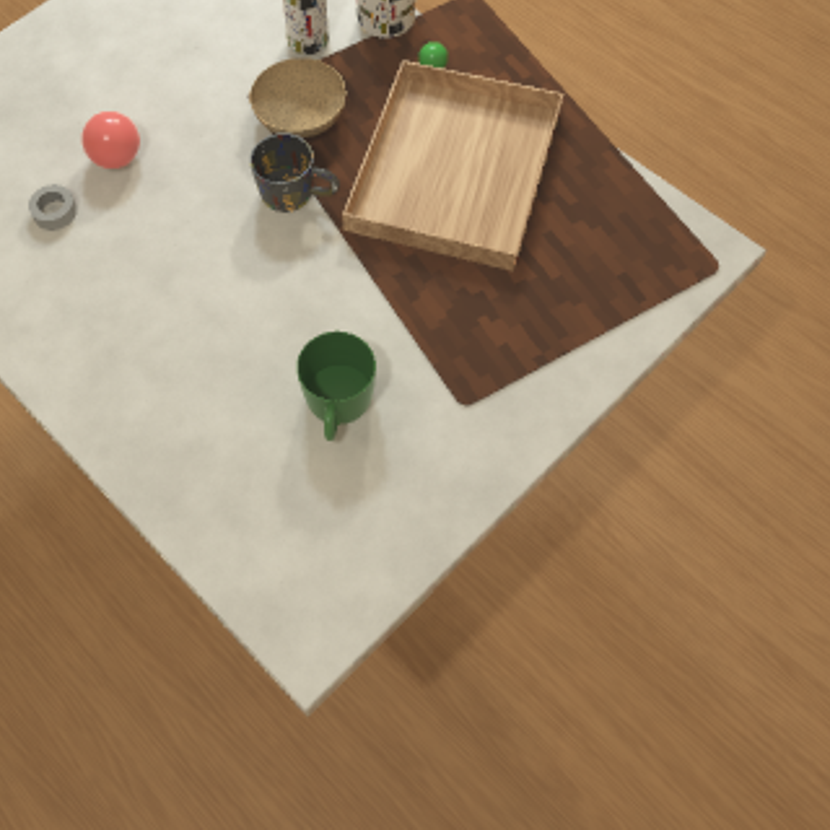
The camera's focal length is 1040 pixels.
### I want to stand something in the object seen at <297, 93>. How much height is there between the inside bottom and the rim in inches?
1.5

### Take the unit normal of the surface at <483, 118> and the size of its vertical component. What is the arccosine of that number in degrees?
0

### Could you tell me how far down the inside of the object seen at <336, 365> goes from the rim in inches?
2.5

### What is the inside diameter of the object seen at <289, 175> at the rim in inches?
2.6

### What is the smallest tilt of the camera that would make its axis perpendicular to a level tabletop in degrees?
25

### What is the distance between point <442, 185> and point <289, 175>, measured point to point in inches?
7.0

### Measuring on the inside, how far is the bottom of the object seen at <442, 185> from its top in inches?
1.1

